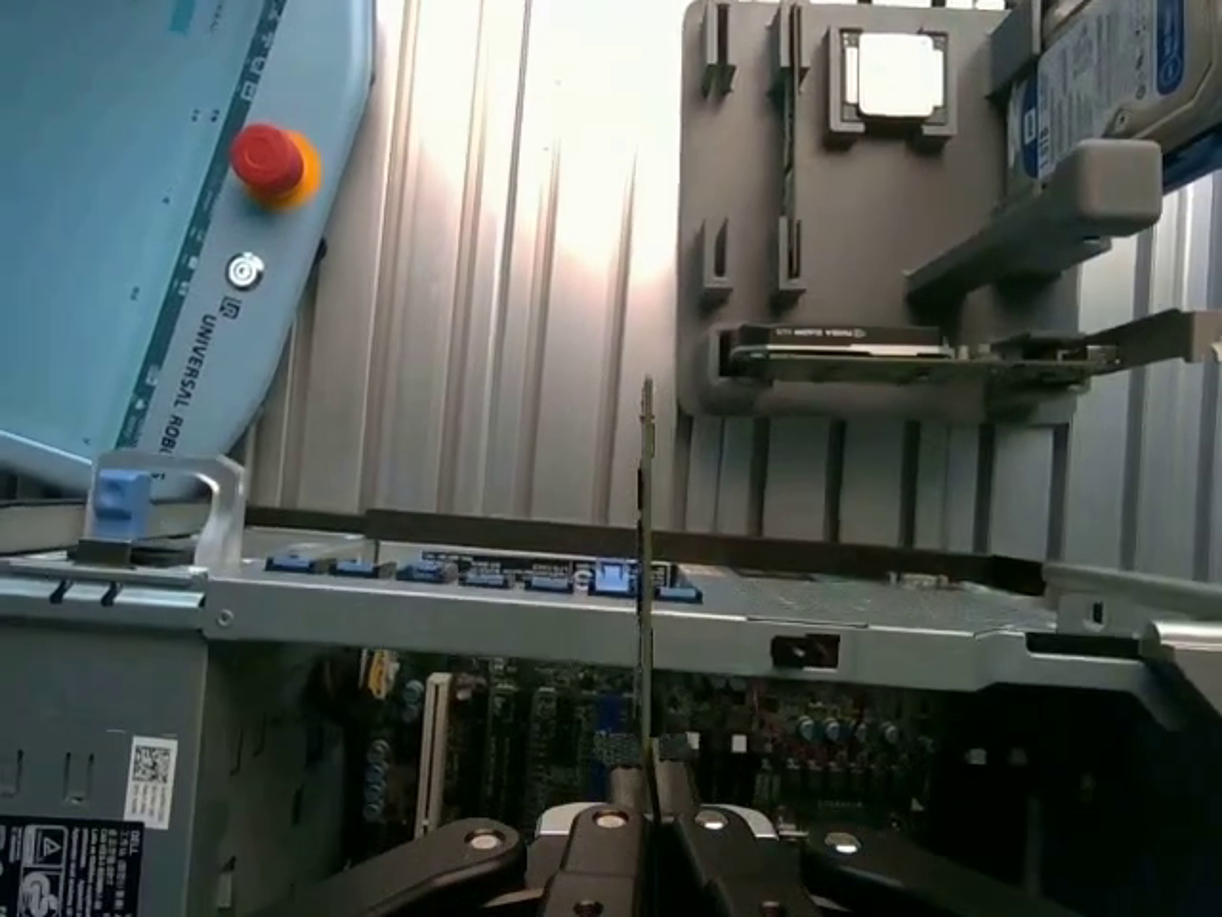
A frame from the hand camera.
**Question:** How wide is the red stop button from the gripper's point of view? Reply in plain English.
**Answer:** Around 1.1 in, I'd say.

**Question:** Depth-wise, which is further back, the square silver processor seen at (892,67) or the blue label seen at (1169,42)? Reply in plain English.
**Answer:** The more distant is the square silver processor.

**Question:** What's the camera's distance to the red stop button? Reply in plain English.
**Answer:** Depth: 12.8 in.

